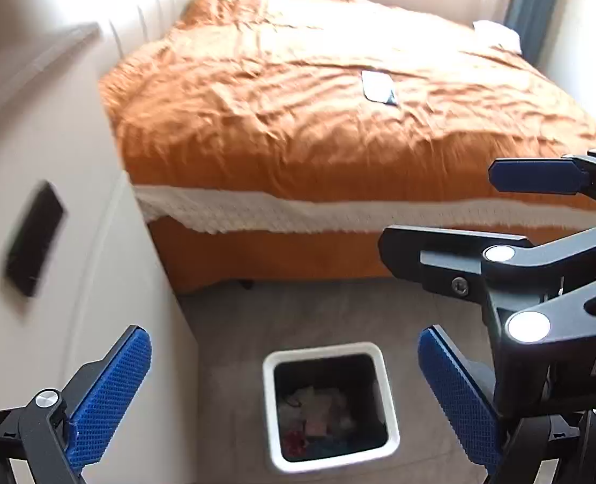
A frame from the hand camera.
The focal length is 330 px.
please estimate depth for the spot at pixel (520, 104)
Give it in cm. 84.8 centimetres
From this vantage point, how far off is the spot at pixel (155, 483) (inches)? 12.3 inches
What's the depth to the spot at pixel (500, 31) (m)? 1.389 metres
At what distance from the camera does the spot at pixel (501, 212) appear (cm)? 66.6 centimetres
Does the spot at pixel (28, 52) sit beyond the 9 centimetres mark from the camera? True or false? true
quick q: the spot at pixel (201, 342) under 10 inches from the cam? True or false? false
